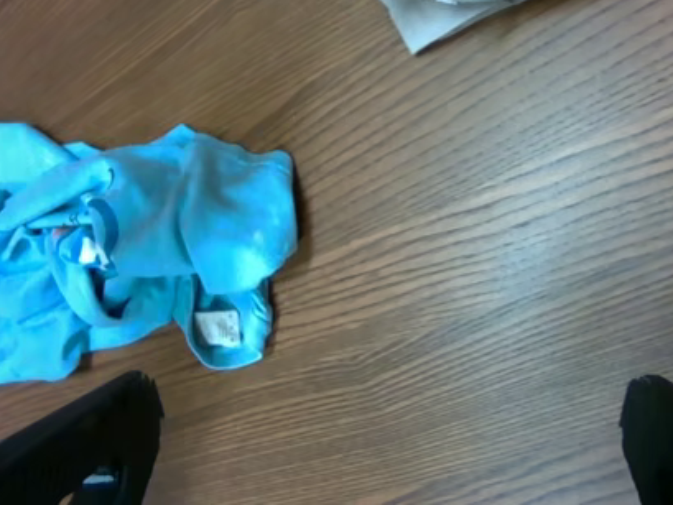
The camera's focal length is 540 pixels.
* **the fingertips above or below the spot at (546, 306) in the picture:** below
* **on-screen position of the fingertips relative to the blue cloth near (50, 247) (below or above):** below
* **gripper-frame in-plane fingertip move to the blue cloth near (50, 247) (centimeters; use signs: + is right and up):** [-27, -13]
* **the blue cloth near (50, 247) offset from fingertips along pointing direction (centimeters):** 30
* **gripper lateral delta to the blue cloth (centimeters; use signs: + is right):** -27
